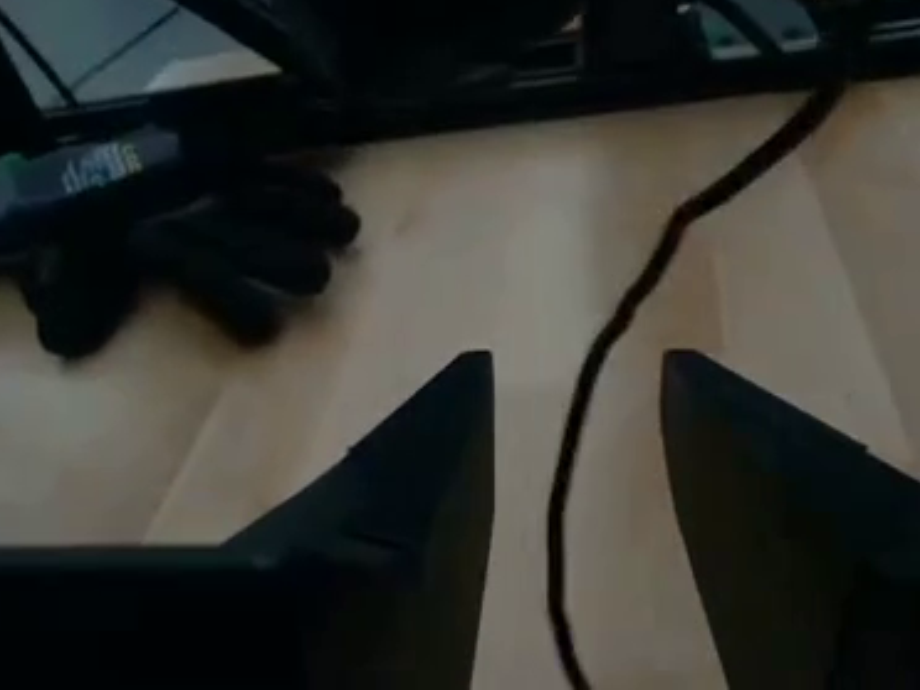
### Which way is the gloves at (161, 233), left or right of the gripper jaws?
left

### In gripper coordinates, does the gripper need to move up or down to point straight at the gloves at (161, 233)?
down

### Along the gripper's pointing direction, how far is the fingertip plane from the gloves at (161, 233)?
~22.3 cm

